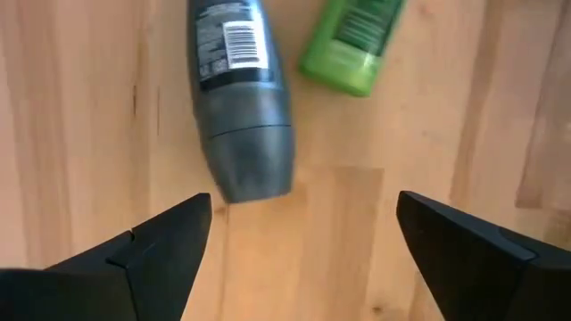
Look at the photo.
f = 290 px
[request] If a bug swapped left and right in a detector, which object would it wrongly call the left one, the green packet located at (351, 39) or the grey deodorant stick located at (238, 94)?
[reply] the green packet
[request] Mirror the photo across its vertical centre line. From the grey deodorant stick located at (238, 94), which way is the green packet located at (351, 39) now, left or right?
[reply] left
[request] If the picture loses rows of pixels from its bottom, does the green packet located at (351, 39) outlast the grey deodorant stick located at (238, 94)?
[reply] yes
